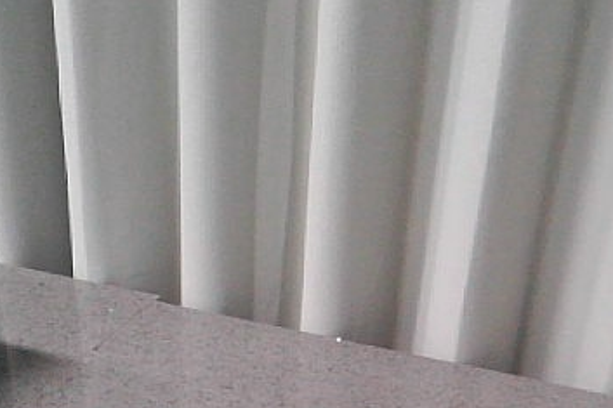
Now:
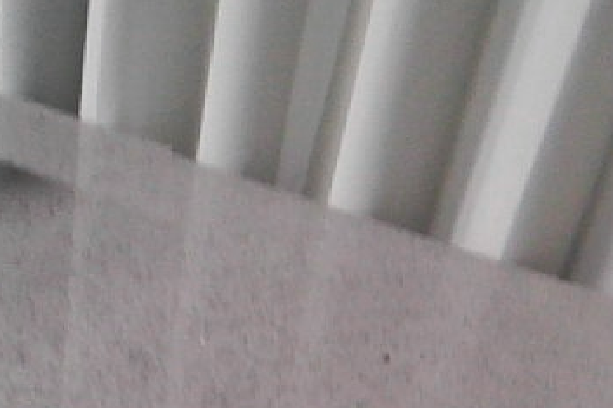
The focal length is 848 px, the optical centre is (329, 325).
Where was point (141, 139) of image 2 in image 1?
[130, 291]
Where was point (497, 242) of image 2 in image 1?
[450, 348]
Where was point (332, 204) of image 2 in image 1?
[303, 330]
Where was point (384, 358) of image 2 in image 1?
out of view
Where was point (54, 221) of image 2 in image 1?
[67, 404]
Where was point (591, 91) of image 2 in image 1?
[508, 218]
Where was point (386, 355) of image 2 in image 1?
out of view
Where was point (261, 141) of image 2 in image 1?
[235, 281]
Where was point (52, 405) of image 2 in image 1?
out of view
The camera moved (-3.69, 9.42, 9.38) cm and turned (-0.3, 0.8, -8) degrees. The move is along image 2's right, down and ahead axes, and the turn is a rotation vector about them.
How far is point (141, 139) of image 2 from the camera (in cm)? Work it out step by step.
Same point in image 1: (130, 291)
Lens distortion: small
Corrected for the turn = (130, 291) rotated by (0.3, -0.8, 8) degrees = (124, 258)
Disparity in y = 258 − 139 = 119 px
Pixels from centre = 258 − 325 = -67 px
Depth = (focal length × move down − pixels from centre × move ahead) / disparity = (848 × 9.42 − (-67) × 9.38) / 119 = (7988.16 − (-628.46)) / 119 = 8616.62 / 119 = 72.4 cm
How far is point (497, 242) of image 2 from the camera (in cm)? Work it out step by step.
Same point in image 1: (450, 348)
Lens distortion: small
Corrected for the turn = (450, 348) rotated by (0.3, -0.8, 8) degrees = (434, 359)
Disparity in y = 359 − 242 = 117 px
Pixels from centre = 359 − 325 = 34 px
Depth = (focal length × move down − pixels from centre × move ahead) / disparity = (848 × 9.42 − 34 × 9.38) / 117 = (7988.16 − 318.92) / 117 = 7669.24 / 117 = 65.5 cm
